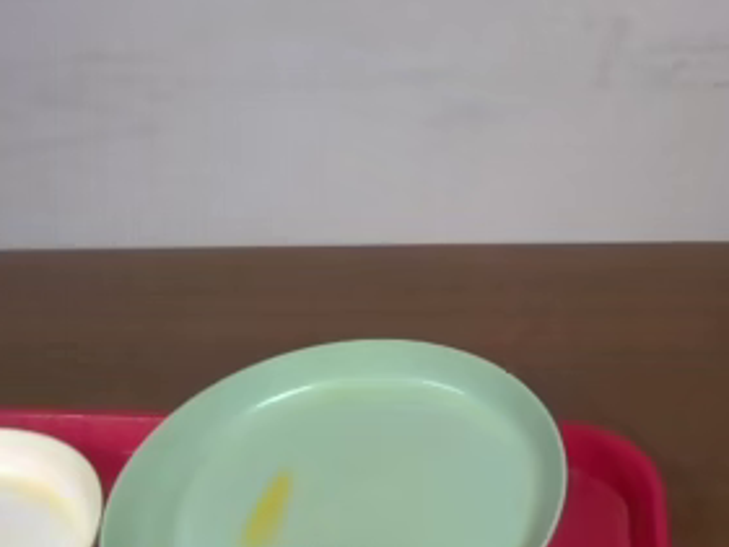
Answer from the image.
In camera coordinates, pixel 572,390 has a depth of 432mm.
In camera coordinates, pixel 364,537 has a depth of 344mm.
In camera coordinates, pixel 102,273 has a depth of 655mm.
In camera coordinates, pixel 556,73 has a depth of 572mm.
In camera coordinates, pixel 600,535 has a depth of 327mm.
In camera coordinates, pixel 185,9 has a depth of 615mm.
